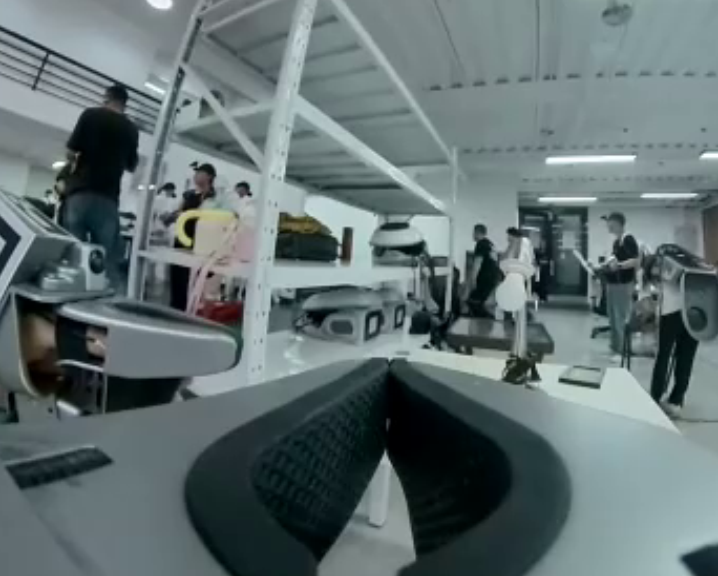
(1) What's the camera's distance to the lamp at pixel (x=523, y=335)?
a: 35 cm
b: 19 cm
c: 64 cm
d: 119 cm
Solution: c
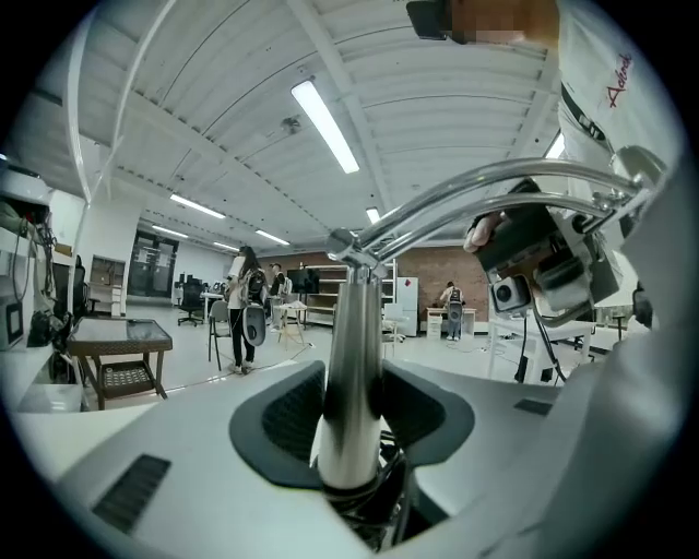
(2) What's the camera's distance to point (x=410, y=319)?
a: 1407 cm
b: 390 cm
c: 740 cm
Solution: b
